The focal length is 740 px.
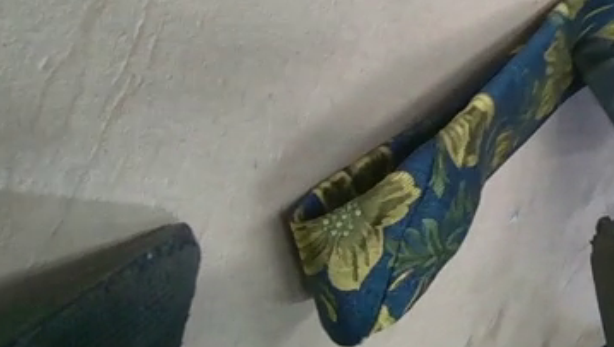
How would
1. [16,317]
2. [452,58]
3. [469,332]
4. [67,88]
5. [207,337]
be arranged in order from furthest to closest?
[469,332]
[452,58]
[207,337]
[67,88]
[16,317]

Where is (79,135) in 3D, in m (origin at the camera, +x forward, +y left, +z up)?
(0.133, 0.038, 0.007)

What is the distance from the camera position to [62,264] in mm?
140

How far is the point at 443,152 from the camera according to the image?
0.187 metres

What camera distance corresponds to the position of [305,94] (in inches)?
6.71

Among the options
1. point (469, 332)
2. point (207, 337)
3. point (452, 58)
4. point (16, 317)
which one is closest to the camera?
point (16, 317)

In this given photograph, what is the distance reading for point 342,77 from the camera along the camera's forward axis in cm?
17.8

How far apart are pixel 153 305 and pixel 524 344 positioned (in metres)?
0.237

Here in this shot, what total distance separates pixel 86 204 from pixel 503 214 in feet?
0.575

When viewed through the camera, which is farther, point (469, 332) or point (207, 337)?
point (469, 332)

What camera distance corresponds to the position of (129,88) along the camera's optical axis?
0.448 ft

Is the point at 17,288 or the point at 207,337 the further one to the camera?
the point at 207,337

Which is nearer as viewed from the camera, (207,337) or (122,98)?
(122,98)

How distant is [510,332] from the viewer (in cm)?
31.6

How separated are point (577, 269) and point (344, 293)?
0.228m

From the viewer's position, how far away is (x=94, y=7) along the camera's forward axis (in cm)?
12.7

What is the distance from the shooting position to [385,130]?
19.9 centimetres

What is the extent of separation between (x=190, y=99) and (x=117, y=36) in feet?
0.069

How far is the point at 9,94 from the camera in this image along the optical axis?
0.122 metres

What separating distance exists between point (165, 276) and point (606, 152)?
264mm

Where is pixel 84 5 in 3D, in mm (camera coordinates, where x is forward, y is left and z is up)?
(125, 35, 27)

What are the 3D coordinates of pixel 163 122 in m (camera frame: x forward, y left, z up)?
(0.144, 0.026, 0.010)

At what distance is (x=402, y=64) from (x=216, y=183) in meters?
0.064
